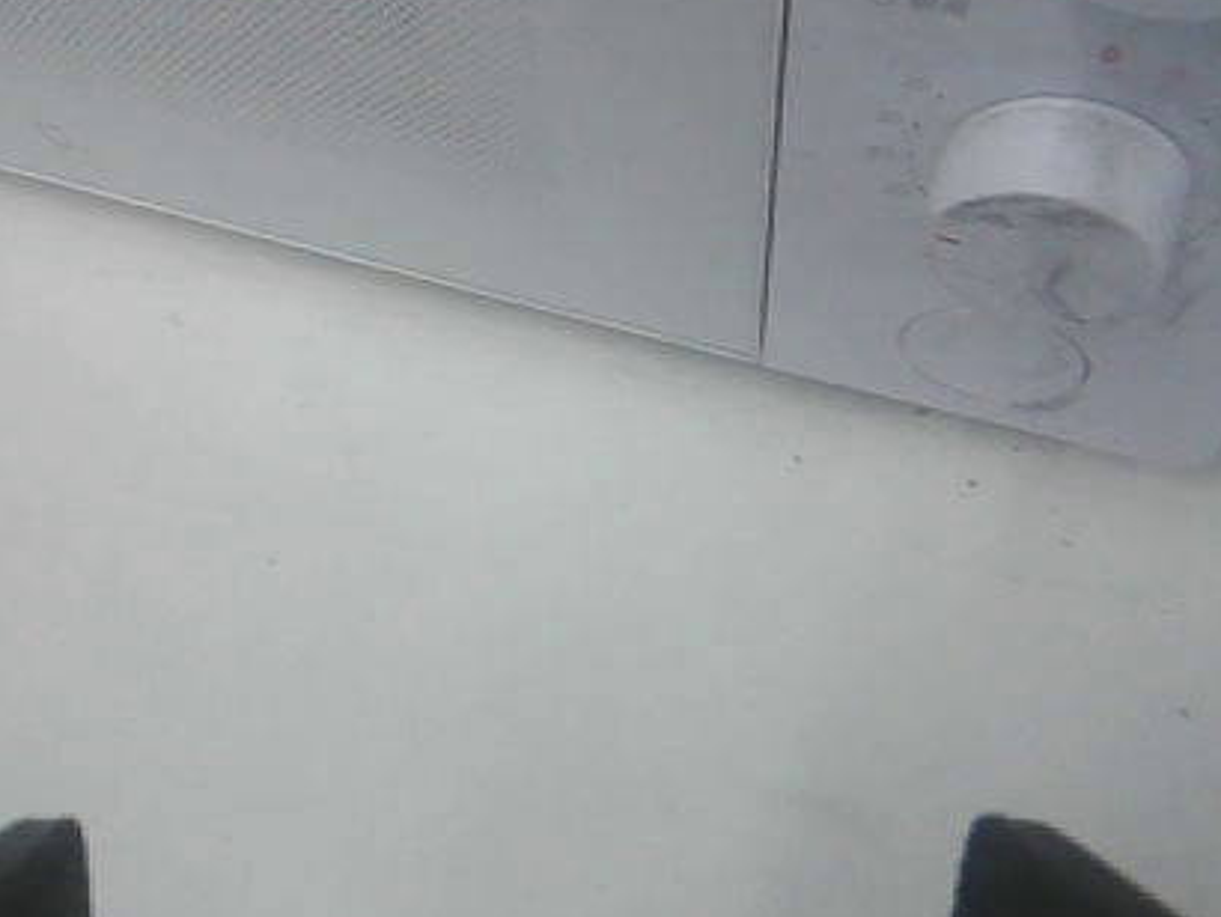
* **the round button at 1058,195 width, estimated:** 0.037 m.
